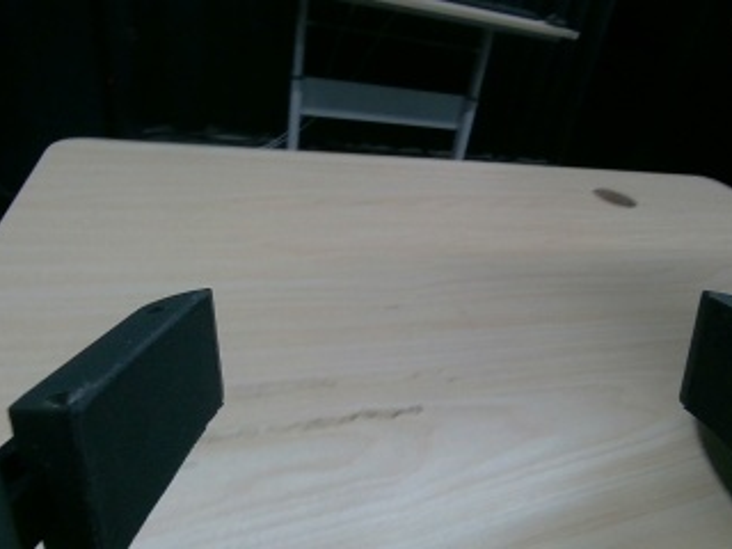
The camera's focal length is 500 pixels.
**Question:** I'm checking: the surface at (x=220, y=305) further than 50 cm from the camera? True or false?
**Answer:** false

**Question:** I'm checking: the surface at (x=108, y=472) further than 3 cm from the camera? True or false?
**Answer:** true

**Question:** I'm checking: the surface at (x=451, y=426) further than 10 cm from the camera? True or false?
**Answer:** true

**Question:** I'm checking: the surface at (x=390, y=296) further than 50 cm from the camera? True or false?
**Answer:** false

**Question:** I'm checking: the surface at (x=291, y=188) further than 90 cm from the camera? True or false?
**Answer:** false

**Question:** I'm checking: the surface at (x=24, y=124) further than 200 cm from the camera? True or false?
**Answer:** false

